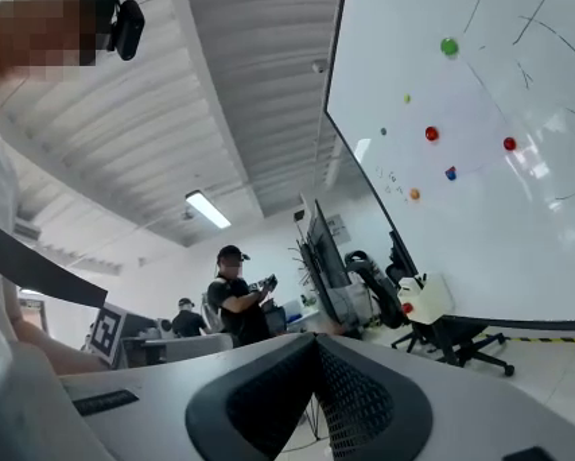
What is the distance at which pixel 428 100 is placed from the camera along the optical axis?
0.303 meters

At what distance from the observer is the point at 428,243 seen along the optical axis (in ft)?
1.538

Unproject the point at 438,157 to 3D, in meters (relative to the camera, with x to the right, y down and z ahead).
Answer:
(0.313, -0.158, 0.342)

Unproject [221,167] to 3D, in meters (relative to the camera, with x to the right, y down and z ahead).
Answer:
(-0.904, -0.840, 2.672)

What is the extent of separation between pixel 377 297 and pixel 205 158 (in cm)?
256.7

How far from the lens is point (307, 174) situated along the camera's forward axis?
12.007ft

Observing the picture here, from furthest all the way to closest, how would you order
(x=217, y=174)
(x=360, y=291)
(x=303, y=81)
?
1. (x=360, y=291)
2. (x=217, y=174)
3. (x=303, y=81)

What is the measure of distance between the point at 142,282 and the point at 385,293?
14.997ft

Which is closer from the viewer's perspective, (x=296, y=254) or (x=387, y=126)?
(x=387, y=126)

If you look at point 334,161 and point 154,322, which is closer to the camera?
point 154,322

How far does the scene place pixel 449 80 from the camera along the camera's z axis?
0.239 m

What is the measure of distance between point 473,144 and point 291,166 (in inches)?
123.70

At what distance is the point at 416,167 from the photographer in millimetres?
418

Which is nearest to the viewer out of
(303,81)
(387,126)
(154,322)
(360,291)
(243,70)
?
(154,322)

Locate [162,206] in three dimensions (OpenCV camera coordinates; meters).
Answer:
(-1.914, -0.353, 2.911)

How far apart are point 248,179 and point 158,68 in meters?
1.786

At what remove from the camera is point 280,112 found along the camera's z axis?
2154 millimetres

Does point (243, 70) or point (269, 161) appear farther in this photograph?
point (269, 161)

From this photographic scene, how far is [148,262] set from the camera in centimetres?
402.5

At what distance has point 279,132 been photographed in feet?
8.065

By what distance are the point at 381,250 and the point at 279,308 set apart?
2162 mm

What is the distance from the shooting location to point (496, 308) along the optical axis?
0.285 meters

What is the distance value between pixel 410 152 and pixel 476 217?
220mm
